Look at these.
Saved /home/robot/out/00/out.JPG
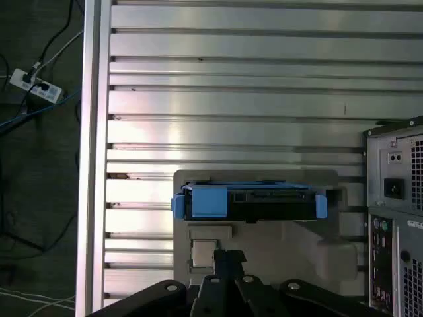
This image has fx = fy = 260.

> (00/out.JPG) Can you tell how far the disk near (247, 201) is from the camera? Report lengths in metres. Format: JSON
{"answer_m": 0.196}
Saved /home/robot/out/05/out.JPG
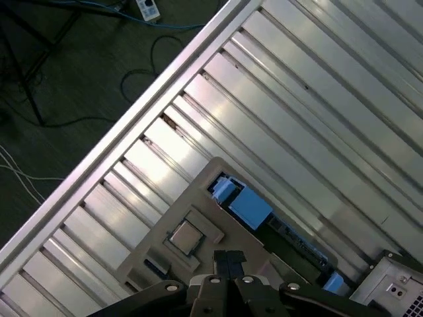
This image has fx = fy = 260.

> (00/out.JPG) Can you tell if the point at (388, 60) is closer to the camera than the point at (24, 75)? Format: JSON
{"answer": true}
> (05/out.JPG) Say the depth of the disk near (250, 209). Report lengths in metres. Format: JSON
{"answer_m": 0.192}
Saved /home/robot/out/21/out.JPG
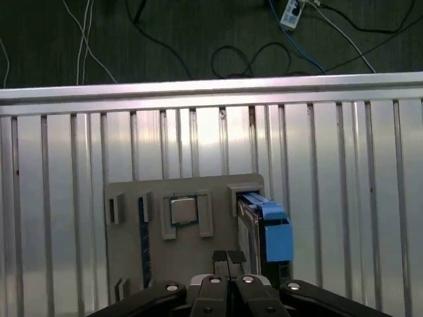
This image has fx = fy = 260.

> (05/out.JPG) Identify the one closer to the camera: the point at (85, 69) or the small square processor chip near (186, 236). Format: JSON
{"answer": "small square processor chip near (186, 236)"}
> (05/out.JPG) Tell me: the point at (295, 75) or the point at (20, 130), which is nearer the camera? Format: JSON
{"answer": "point at (295, 75)"}
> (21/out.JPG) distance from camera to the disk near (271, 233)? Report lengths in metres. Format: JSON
{"answer_m": 0.191}
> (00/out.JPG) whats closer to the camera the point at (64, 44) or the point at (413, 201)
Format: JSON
{"answer": "point at (413, 201)"}
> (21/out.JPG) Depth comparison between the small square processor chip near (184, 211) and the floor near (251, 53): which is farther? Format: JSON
{"answer": "floor"}
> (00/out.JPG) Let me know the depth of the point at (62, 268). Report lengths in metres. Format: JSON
{"answer_m": 1.180}
